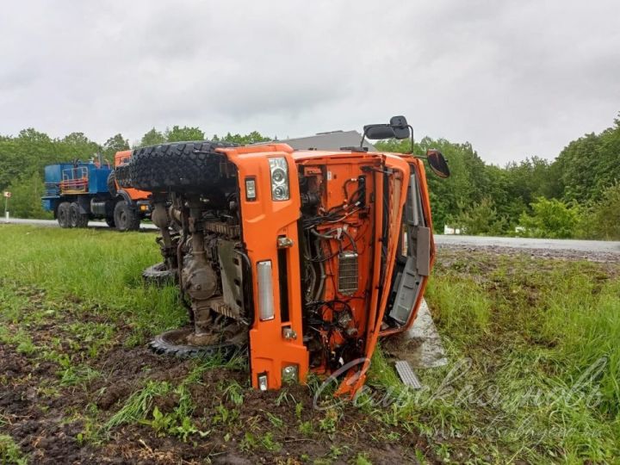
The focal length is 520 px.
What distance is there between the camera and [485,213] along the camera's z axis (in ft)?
92.0

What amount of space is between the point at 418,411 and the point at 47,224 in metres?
22.4

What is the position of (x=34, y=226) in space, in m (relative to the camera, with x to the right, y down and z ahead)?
(-10.18, -0.21, 19.09)

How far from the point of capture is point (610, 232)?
18.3 metres

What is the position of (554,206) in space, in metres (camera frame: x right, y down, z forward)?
(11.92, -1.28, 25.27)

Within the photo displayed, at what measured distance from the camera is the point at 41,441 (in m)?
2.60

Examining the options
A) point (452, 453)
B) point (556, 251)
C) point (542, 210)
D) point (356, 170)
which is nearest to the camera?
point (452, 453)

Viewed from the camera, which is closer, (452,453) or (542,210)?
(452,453)

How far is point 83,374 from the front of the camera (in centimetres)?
368

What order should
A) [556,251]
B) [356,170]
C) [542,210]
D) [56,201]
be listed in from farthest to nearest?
1. [542,210]
2. [56,201]
3. [556,251]
4. [356,170]

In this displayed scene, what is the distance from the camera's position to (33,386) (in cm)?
343

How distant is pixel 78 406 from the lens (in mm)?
3059

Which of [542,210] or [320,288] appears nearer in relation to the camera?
[320,288]

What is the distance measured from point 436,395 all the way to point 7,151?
5877 cm

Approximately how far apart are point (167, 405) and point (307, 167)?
1.66m

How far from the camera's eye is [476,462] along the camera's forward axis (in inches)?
110

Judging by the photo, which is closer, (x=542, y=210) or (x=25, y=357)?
(x=25, y=357)

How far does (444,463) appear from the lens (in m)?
2.73

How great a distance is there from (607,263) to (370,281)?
14.5ft

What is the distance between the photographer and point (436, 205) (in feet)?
145

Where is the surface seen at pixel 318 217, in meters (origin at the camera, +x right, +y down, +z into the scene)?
(0.05, -0.10, 3.44)

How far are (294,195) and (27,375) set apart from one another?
2278 millimetres

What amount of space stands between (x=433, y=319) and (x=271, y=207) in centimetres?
270
